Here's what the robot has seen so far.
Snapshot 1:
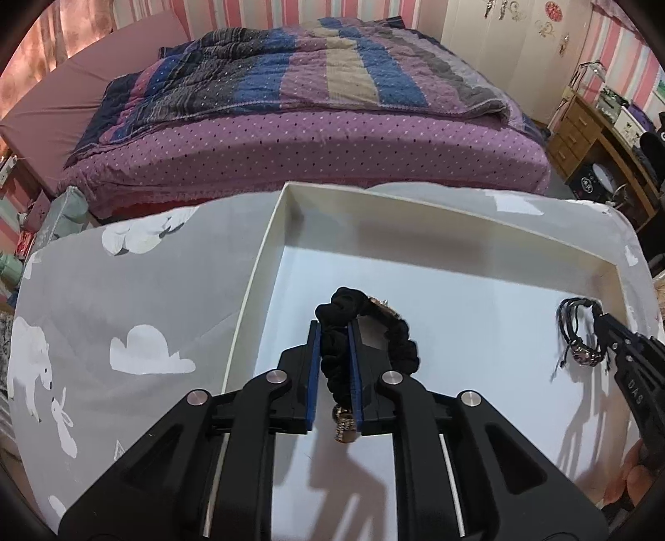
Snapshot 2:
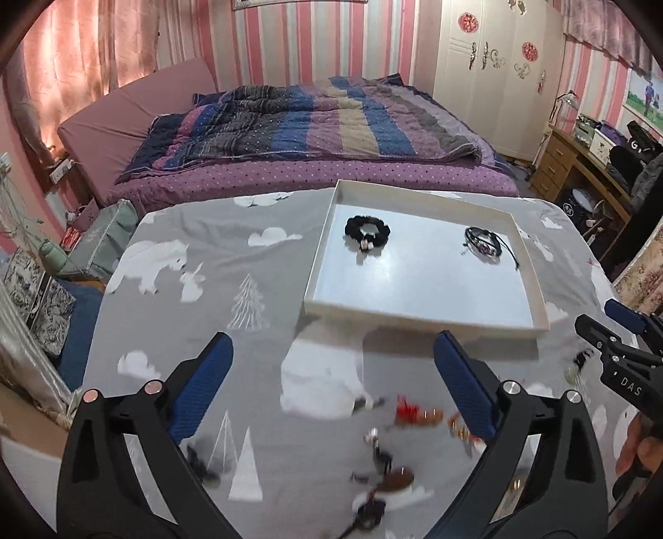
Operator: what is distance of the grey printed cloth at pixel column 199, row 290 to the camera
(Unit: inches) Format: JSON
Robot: {"value_in": 12.3}
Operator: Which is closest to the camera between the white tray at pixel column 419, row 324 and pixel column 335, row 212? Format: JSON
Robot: {"value": "white tray at pixel column 419, row 324"}
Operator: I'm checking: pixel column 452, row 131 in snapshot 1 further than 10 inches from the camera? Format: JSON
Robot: {"value": true}
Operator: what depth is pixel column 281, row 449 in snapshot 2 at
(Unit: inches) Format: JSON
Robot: {"value_in": 7.8}
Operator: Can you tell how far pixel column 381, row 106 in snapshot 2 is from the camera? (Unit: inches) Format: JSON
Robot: {"value_in": 56.6}
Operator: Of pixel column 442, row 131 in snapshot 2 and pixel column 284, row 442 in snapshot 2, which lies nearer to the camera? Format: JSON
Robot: {"value": "pixel column 284, row 442 in snapshot 2"}
